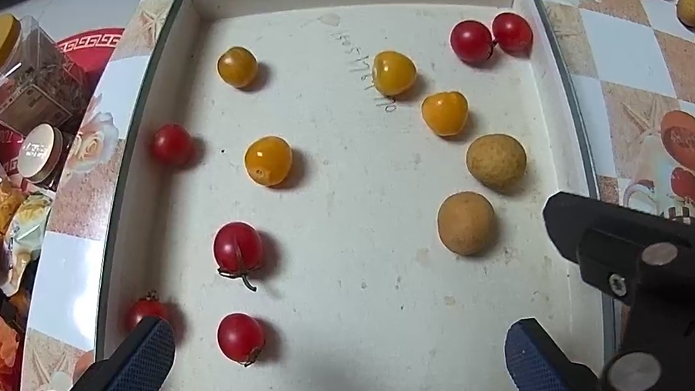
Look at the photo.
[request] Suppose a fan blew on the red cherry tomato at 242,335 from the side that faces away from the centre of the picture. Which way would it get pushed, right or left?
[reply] right
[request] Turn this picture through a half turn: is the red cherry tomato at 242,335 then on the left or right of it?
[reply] right
